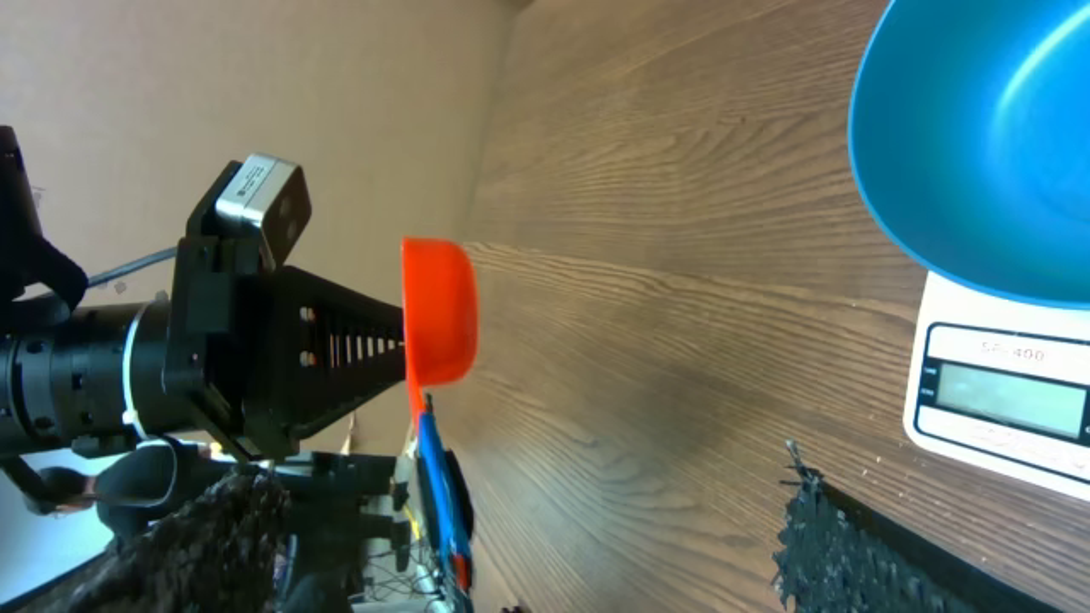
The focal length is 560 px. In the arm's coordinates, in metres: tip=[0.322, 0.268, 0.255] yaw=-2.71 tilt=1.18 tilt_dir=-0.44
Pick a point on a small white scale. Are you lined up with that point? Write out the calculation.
Small white scale: pixel (997, 411)
Spot straight below the gripper: (1073, 514)
Gap right in the image: about -0.010 m
Gap up in the image: about 0.042 m
Image right, in the arm's axes = (cos(yaw), sin(yaw)) = (cos(-2.71), sin(-2.71)) = (-0.908, -0.418)
Image up, in the arm's axes = (-sin(yaw), cos(yaw)) = (0.418, -0.908)
Move = gap right * image right + gap up * image up = -0.010 * (-0.908, -0.418) + 0.042 * (0.418, -0.908) = (0.027, -0.034) m
Target = tip + move = (0.322, 0.268) + (0.027, -0.034) = (0.349, 0.234) m
Length of the move = sqrt(0.027^2 + (-0.034)^2) = 0.043 m
Lined up (within 0.02 m)? 0.043 >= 0.02, so no
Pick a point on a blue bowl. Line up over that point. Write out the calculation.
Blue bowl: pixel (971, 99)
Spot straight below the gripper: (1073, 514)
Gap right in the image: about 0.024 m (measured parallel to the ground, though from here the point appears left of the landing spot)
Gap up in the image: about 0.171 m
Image right, in the arm's axes = (cos(yaw), sin(yaw)) = (cos(-2.71), sin(-2.71)) = (-0.908, -0.418)
Image up, in the arm's axes = (-sin(yaw), cos(yaw)) = (0.418, -0.908)
Move = gap right * image right + gap up * image up = 0.024 * (-0.908, -0.418) + 0.171 * (0.418, -0.908) = (0.050, -0.165) m
Target = tip + move = (0.322, 0.268) + (0.050, -0.165) = (0.372, 0.103) m
Length of the move = sqrt(0.050^2 + (-0.165)^2) = 0.172 m
Lined up before moving (within 0.02 m)? 0.172 >= 0.02, so no
